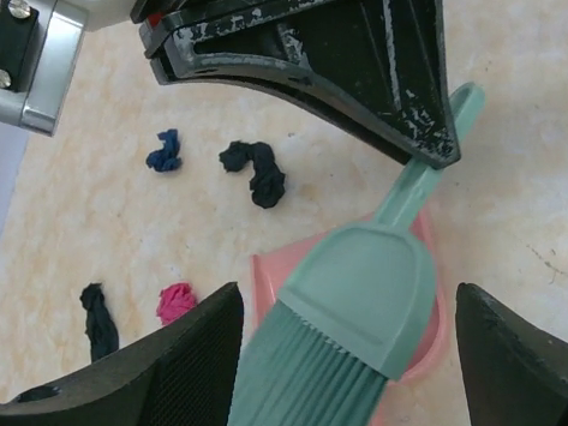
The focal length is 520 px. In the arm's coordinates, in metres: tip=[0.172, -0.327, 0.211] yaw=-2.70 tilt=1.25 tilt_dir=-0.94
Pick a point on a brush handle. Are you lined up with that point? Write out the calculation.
Brush handle: at (413, 187)
Going straight down, the gripper lands at: (406, 318)
Error right in the image ≈ -0.005 m
Error up in the image ≈ 0.060 m
Image right, in the arm's axes = (cos(yaw), sin(yaw)) = (cos(-2.70), sin(-2.70)) = (-0.904, -0.427)
Image up, in the arm's axes = (-sin(yaw), cos(yaw)) = (0.427, -0.904)
Move = error right · image right + error up · image up = -0.005 · (-0.904, -0.427) + 0.060 · (0.427, -0.904) = (0.030, -0.052) m
Goal = tip + move = (0.172, -0.327) + (0.030, -0.052) = (0.202, -0.379) m
Length of the move = √(0.030² + (-0.052)²) = 0.060 m
Lined up (within 0.02 m)? 0.060 ≥ 0.02, so no
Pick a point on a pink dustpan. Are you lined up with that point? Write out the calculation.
Pink dustpan: at (271, 265)
Going straight down, the gripper lands at: (406, 318)
Error right in the image ≈ -0.176 m
Error up in the image ≈ 0.078 m
Image right, in the arm's axes = (cos(yaw), sin(yaw)) = (cos(-2.70), sin(-2.70)) = (-0.904, -0.427)
Image up, in the arm's axes = (-sin(yaw), cos(yaw)) = (0.427, -0.904)
Move = error right · image right + error up · image up = -0.176 · (-0.904, -0.427) + 0.078 · (0.427, -0.904) = (0.192, 0.005) m
Goal = tip + move = (0.172, -0.327) + (0.192, 0.005) = (0.364, -0.322) m
Length of the move = √(0.192² + 0.005²) = 0.192 m
Lined up (within 0.02 m)? 0.192 ≥ 0.02, so no
